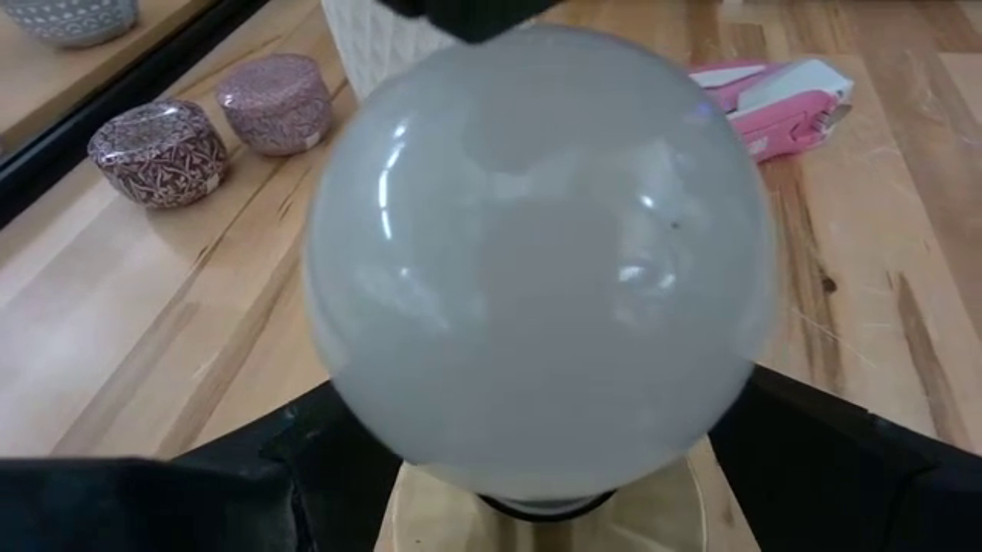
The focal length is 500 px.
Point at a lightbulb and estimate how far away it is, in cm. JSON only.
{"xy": [536, 262], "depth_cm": 6.0}
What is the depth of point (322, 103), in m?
0.298
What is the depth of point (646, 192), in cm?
6.2
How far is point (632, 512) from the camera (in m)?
0.164
